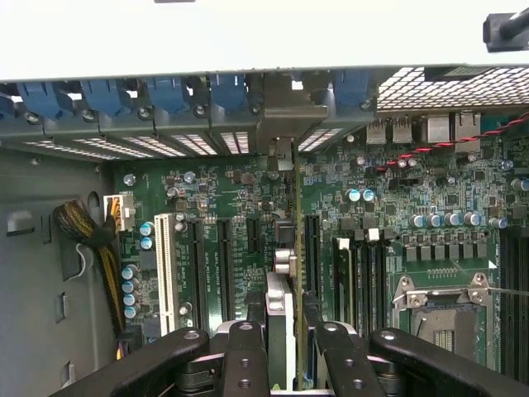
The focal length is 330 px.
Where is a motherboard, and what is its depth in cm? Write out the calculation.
Position in the image: (401, 247)
Endpoints: (123, 231), (502, 251)
Size in the image = sqrt((502 - 123)**2 + (251 - 231)**2) = 380 px
Physical size ~ 27.5 cm
Depth = focal length * physical size / size in the image = 330 * 27.5 / 380 = 23.9 cm
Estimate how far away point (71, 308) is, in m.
0.18
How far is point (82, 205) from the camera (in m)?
0.16
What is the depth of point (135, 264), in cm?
22.8
